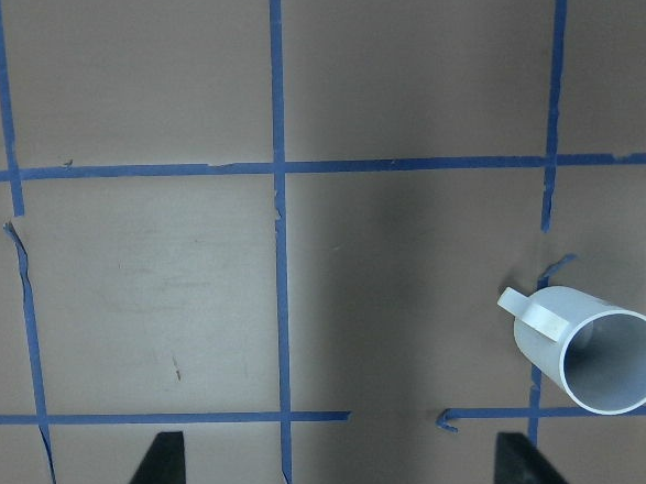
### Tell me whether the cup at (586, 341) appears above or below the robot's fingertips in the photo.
above

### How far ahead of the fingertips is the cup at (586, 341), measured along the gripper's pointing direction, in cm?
30.9

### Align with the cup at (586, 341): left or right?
right

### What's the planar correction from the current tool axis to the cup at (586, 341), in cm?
25.7 right / 5.0 down

